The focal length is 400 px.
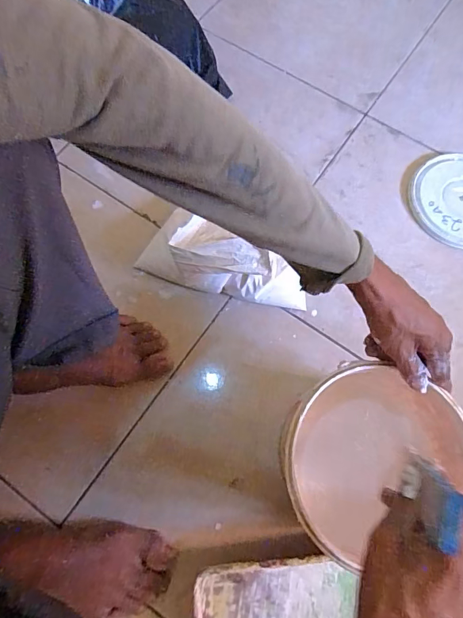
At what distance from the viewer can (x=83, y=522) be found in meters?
0.546

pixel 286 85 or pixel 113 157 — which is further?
pixel 286 85

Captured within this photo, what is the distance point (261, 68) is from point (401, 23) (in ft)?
1.035

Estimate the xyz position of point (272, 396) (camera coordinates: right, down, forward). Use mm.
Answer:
(61, 118, 584)

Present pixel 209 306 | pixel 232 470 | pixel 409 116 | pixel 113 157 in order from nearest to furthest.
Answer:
pixel 113 157, pixel 232 470, pixel 209 306, pixel 409 116

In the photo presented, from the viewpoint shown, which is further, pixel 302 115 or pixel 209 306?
pixel 302 115

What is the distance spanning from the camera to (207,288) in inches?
23.85

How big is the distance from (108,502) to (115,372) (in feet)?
0.529

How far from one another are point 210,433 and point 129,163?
0.410 metres

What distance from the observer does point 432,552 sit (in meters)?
0.261

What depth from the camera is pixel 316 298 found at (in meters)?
0.613

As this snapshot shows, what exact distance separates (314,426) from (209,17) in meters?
0.816

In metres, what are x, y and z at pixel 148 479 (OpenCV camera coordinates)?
(-0.105, 0.215, 0.565)

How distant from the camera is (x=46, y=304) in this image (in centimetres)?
40.3

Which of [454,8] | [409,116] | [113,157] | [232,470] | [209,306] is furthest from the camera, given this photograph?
[454,8]

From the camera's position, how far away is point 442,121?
69.6 centimetres

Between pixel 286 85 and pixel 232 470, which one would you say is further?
pixel 286 85

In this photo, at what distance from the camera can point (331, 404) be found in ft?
1.796

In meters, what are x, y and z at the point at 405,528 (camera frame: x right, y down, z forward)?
(0.120, 0.146, 0.281)

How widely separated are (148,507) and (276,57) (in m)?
0.805

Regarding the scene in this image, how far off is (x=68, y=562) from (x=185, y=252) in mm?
392

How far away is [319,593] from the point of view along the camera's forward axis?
1.613 ft

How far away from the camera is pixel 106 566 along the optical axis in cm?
52.2
